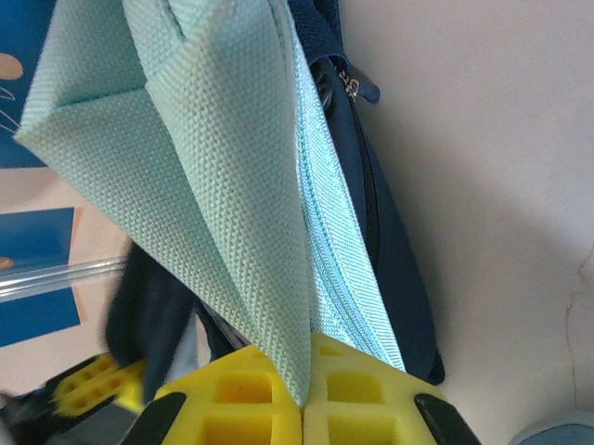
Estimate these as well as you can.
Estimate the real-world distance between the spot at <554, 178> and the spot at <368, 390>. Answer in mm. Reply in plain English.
In the real scene, the spot at <554, 178> and the spot at <368, 390> are separated by 200mm, point to point.
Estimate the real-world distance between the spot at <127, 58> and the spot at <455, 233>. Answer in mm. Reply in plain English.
In the real scene, the spot at <127, 58> and the spot at <455, 233> are separated by 242mm, point to point.
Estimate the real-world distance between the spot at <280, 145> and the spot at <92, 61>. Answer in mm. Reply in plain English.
In the real scene, the spot at <280, 145> and the spot at <92, 61> are separated by 37mm, point to point.
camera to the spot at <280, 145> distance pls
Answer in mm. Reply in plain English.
From the lens, the spot at <280, 145> is about 69mm away.
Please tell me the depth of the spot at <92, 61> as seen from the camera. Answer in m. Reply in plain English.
The spot at <92, 61> has a depth from the camera of 0.065m.
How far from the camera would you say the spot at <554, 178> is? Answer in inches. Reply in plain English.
The spot at <554, 178> sits 8.2in from the camera.
